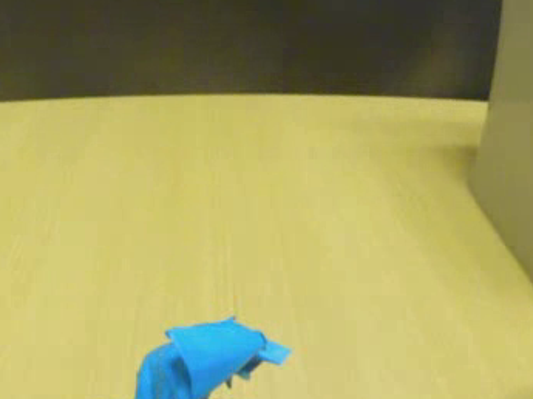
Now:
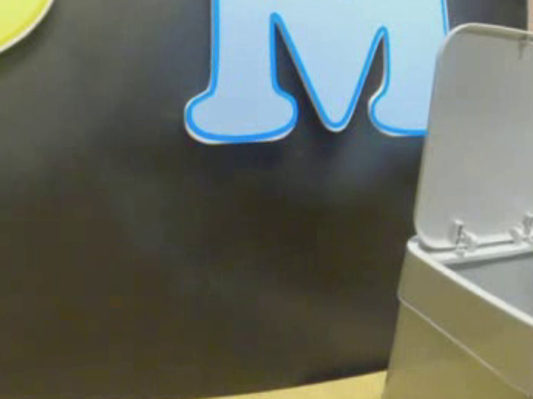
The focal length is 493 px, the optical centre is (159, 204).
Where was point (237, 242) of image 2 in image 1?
out of view
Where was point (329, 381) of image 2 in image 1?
[424, 96]
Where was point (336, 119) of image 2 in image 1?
out of view
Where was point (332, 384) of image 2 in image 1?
[427, 99]
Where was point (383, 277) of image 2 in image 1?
out of view
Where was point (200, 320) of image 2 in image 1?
out of view
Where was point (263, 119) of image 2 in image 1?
out of view
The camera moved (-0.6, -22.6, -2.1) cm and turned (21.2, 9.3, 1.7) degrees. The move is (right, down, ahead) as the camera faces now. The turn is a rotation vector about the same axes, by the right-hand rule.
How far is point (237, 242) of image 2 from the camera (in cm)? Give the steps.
Same point in image 1: out of view, so can't triangulate
Depth ≈ 55.4 cm
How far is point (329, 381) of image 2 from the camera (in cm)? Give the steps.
Same point in image 1: (424, 96)
Lens distortion: too large to triangulate
Depth ≈ 62.0 cm
